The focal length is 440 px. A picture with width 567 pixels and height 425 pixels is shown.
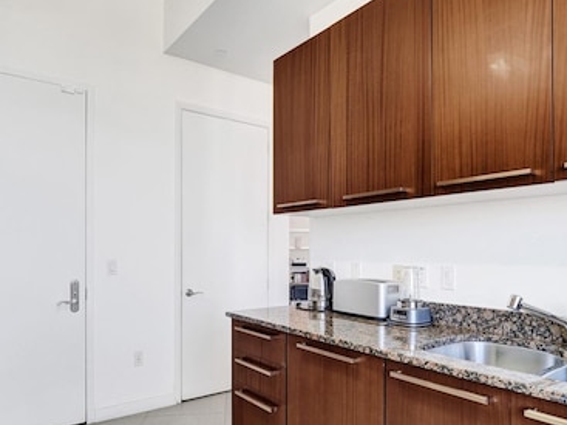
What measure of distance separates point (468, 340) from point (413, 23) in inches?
52.6

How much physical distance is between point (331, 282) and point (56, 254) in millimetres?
1833

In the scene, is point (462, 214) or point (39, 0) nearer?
point (462, 214)

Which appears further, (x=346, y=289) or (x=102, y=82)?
(x=102, y=82)

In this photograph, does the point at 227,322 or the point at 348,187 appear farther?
the point at 227,322

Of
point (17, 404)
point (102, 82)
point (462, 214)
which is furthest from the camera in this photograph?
point (102, 82)

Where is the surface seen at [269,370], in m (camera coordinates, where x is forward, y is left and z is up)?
(2.12, 0.07, -0.78)

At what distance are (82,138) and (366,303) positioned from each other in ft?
7.30

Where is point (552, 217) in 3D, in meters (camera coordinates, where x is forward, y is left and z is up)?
(1.72, -1.05, -0.02)

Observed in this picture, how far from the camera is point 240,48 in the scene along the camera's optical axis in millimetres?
3353

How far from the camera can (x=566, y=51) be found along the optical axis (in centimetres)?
141

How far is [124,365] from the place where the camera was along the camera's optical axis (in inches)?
123

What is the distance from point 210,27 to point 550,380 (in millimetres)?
2799

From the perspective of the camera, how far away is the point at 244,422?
2.30 metres

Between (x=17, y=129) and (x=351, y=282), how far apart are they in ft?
7.53

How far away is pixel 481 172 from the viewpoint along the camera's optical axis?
1.63 m

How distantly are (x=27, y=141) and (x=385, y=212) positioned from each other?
229 cm

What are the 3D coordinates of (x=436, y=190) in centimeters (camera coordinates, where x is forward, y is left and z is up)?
(180, -62, 8)

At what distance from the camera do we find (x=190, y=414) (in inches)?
124

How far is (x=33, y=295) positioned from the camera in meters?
2.81

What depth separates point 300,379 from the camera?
76.2 inches

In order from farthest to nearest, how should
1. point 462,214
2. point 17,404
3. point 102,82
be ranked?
point 102,82, point 17,404, point 462,214

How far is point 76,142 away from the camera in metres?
3.04
